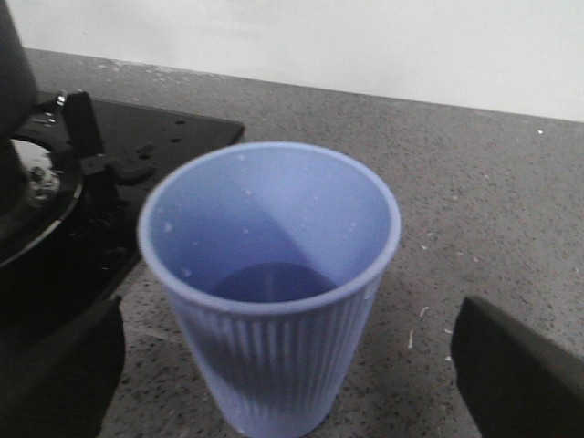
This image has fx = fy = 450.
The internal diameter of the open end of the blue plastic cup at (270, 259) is 8.1 cm.
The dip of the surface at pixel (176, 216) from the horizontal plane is 76 deg.
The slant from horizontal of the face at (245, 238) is 80 deg.
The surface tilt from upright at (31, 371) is 63 deg.
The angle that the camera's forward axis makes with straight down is 49 deg.
